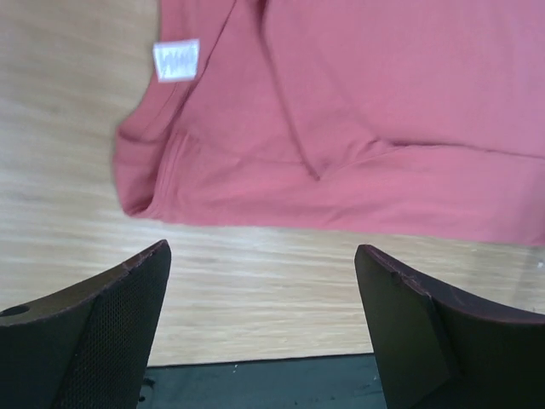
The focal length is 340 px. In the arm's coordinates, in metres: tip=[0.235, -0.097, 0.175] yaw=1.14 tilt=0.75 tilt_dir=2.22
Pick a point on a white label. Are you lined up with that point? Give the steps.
White label: at (176, 59)
Where the gripper would land, going straight down: (193, 187)
Gap right in the picture ≈ -0.009 m
Gap up in the picture ≈ 0.104 m
Picture right, in the arm's axes = (cos(yaw), sin(yaw)) = (cos(1.14), sin(1.14)) = (0.418, 0.909)
Picture up, in the arm's axes = (-sin(yaw), cos(yaw)) = (-0.909, 0.418)
Move = gap right × picture right + gap up × picture up = -0.009 × (0.418, 0.909) + 0.104 × (-0.909, 0.418) = (-0.098, 0.035) m
Target = tip + move = (0.235, -0.097) + (-0.098, 0.035) = (0.137, -0.062) m
Length of the move = √((-0.098)² + 0.035²) = 0.104 m
Lined up (within 0.02 m)? 0.104 ≥ 0.02, so no
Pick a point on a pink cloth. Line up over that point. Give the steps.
Pink cloth: at (356, 115)
Where the gripper would land, going straight down: (193, 187)
Gap right in the picture ≈ 0.172 m
Gap up in the picture ≈ 0.064 m
Picture right, in the arm's axes = (cos(yaw), sin(yaw)) = (cos(1.14), sin(1.14)) = (0.418, 0.909)
Picture up, in the arm's axes = (-sin(yaw), cos(yaw)) = (-0.909, 0.418)
Move = gap right × picture right + gap up × picture up = 0.172 × (0.418, 0.909) + 0.064 × (-0.909, 0.418) = (0.014, 0.183) m
Target = tip + move = (0.235, -0.097) + (0.014, 0.183) = (0.249, 0.086) m
Length of the move = √(0.014² + 0.183²) = 0.184 m
Already lined up (within 0.02 m)? 0.184 ≥ 0.02, so no
